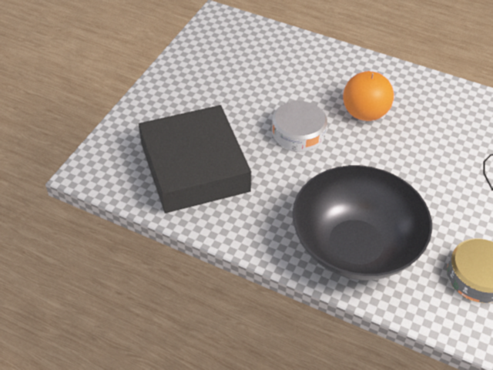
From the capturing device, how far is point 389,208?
3.355 ft

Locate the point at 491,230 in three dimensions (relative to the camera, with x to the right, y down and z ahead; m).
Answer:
(0.347, 0.064, 1.025)

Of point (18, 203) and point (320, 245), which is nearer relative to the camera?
point (320, 245)

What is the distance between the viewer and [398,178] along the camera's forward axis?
39.62 inches

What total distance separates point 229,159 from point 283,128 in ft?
0.37

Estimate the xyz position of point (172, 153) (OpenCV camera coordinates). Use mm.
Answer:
(-107, -45, 1048)

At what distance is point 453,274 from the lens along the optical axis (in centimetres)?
94.8

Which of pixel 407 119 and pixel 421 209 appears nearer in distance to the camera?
pixel 421 209

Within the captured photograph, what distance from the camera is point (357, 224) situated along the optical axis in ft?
3.36

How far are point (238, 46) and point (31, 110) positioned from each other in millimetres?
1114

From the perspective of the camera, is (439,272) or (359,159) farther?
(359,159)

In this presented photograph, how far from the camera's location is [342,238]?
1.01 m

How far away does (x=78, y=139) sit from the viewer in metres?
2.12

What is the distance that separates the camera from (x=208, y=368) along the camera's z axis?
1.66 meters

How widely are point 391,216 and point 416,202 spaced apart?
0.146 ft

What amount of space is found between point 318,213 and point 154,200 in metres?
0.24

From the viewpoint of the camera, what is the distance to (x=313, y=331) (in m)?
1.72
